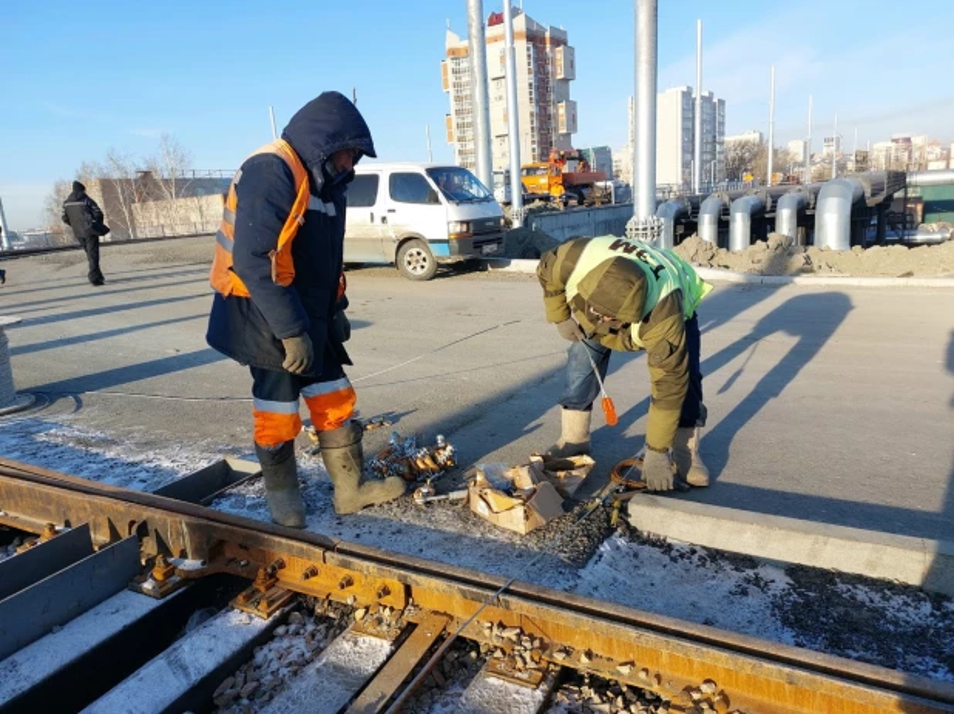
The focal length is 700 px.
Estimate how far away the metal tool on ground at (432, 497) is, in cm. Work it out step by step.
Edge pixels: (412, 495), (468, 491)
Real size ≈ 30.0 cm
Size in pixels = √((468 − 412)² + (495 − 491)²) = 56 px
Depth = focal length × real size / size in pixels = 700 × 30.0 / 56 = 375.0 cm
